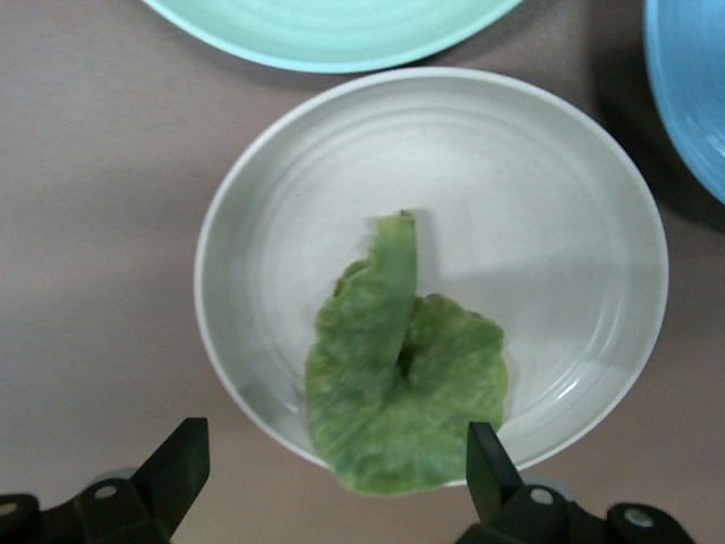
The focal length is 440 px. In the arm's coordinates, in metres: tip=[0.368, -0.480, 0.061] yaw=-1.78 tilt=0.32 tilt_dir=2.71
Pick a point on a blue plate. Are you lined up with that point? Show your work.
Blue plate: at (683, 31)
Where the gripper would land: (351, 367)
Gap right in the image ~ 0.114 m
Gap up in the image ~ 0.138 m
Image right, in the arm's axes = (cos(yaw), sin(yaw)) = (cos(-1.78), sin(-1.78)) = (-0.208, -0.978)
Image up, in the arm's axes = (-sin(yaw), cos(yaw)) = (0.978, -0.208)
Move = gap right * image right + gap up * image up = 0.114 * (-0.208, -0.978) + 0.138 * (0.978, -0.208) = (0.111, -0.140) m
Goal = tip + move = (0.368, -0.480) + (0.111, -0.140) = (0.479, -0.620) m
Distance to move = sqrt(0.111**2 + (-0.140)**2) = 0.179 m
Lined up (within 0.02 m)? 0.179 >= 0.02, so no
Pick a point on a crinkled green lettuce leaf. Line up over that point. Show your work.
Crinkled green lettuce leaf: at (406, 367)
Where the gripper would land: (351, 367)
Gap right in the image ~ 0.026 m
Gap up in the image ~ -0.004 m
Image right, in the arm's axes = (cos(yaw), sin(yaw)) = (cos(-1.78), sin(-1.78)) = (-0.208, -0.978)
Image up, in the arm's axes = (-sin(yaw), cos(yaw)) = (0.978, -0.208)
Move = gap right * image right + gap up * image up = 0.026 * (-0.208, -0.978) + (-0.004) * (0.978, -0.208) = (-0.009, -0.025) m
Goal = tip + move = (0.368, -0.480) + (-0.009, -0.025) = (0.359, -0.505) m
Distance to move = sqrt((-0.009)**2 + (-0.025)**2) = 0.027 m
Lined up to begin with (within 0.02 m)? 0.027 >= 0.02, so no
